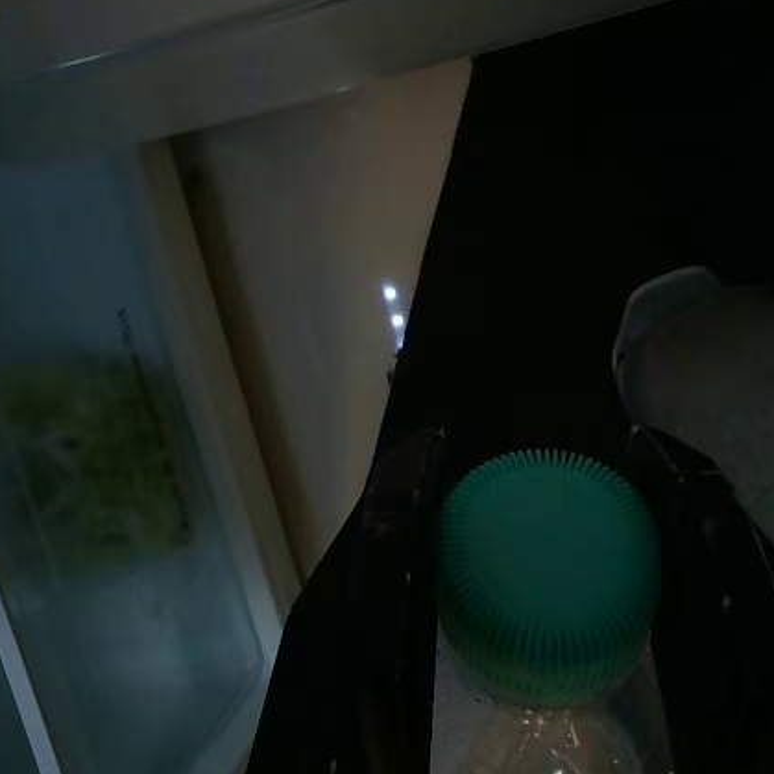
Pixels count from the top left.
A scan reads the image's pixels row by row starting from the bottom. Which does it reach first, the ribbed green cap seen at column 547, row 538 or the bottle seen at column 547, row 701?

the bottle

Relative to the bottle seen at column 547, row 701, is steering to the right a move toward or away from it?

toward

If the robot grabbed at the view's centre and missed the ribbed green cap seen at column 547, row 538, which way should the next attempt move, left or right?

right

